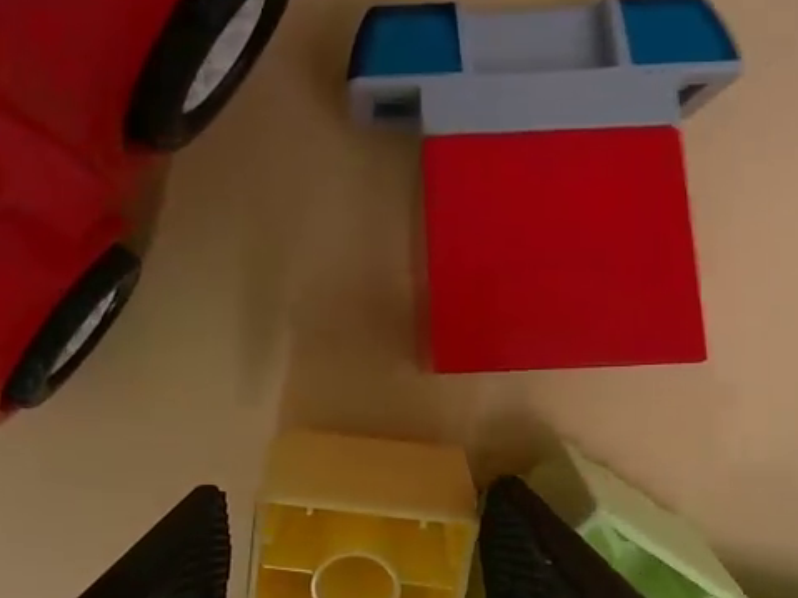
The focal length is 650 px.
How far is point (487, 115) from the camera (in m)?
0.082
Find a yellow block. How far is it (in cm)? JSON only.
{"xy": [359, 590], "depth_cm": 9.8}
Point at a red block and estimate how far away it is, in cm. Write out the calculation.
Location: (567, 250)
Edge pixels: (541, 7), (557, 368)
Span in pixels = √((557 − 541)² + (368 − 7)²) = 361 px
True span ≈ 4.8 cm
Distance = focal length × true span / span in pixels = 650 × 4.8 / 361 = 8.6 cm
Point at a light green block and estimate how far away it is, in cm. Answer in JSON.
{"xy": [650, 550], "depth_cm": 9.1}
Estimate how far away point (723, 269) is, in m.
0.103
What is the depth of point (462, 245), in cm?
8.1
